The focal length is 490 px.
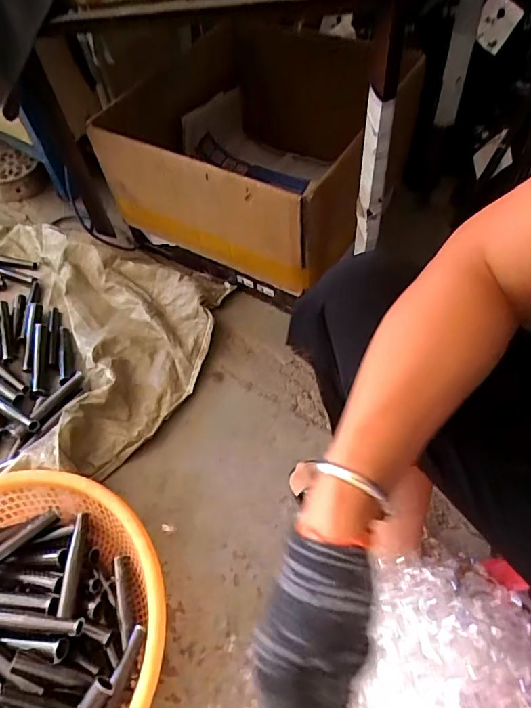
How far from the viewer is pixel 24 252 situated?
106.4 cm

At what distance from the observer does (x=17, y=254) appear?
1.070m

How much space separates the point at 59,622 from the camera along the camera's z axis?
59.7cm

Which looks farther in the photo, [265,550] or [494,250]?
[265,550]

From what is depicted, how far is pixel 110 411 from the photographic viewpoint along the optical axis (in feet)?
2.749

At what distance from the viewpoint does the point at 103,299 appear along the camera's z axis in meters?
0.989

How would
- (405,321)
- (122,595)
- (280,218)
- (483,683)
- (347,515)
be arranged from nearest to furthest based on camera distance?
1. (347,515)
2. (405,321)
3. (483,683)
4. (122,595)
5. (280,218)

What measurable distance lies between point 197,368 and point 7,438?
334mm

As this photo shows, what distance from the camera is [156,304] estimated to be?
0.980m

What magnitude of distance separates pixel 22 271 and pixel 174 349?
419 mm

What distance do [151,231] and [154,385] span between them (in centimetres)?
32.6

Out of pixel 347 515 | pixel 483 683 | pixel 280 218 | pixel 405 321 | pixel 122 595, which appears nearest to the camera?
pixel 347 515

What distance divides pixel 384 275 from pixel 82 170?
717mm

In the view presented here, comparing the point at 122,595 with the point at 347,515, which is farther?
the point at 122,595

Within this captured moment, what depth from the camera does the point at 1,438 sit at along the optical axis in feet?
2.686

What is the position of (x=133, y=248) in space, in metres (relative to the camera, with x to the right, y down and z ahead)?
(-0.275, -0.220, 1.023)

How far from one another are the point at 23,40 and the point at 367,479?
0.717 meters

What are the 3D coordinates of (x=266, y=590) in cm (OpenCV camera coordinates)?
(0.1, 33.0, 68.5)

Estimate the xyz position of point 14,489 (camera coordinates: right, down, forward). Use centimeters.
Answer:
(-35.2, 18.9, 68.8)

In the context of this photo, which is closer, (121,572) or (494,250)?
(494,250)

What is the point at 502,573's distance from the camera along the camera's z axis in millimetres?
625

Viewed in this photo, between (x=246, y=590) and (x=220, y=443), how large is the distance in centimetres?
22.9

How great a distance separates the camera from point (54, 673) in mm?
583
